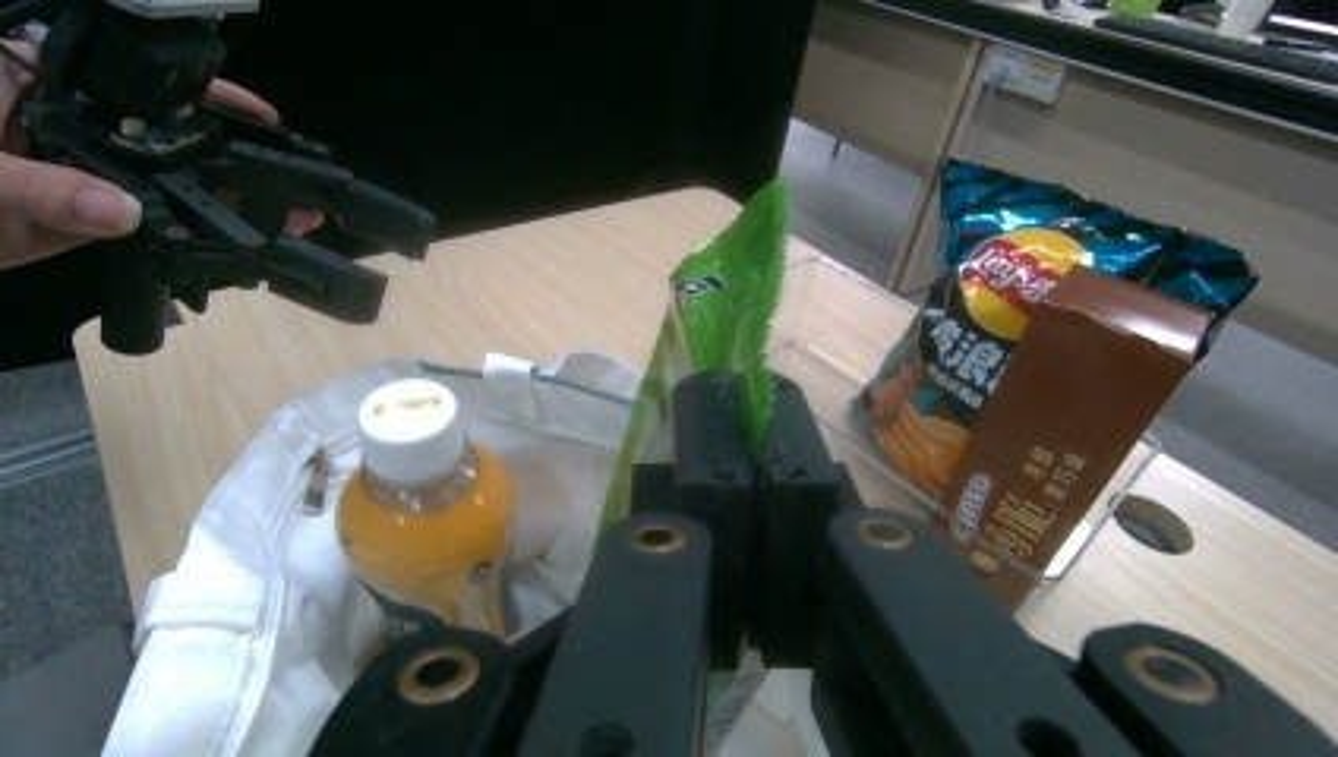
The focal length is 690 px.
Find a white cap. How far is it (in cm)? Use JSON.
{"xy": [411, 430], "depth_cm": 20.2}
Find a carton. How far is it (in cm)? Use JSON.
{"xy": [1112, 342], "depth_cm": 24.7}
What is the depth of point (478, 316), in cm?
54.5
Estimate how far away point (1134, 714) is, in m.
0.05
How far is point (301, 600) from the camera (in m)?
0.24
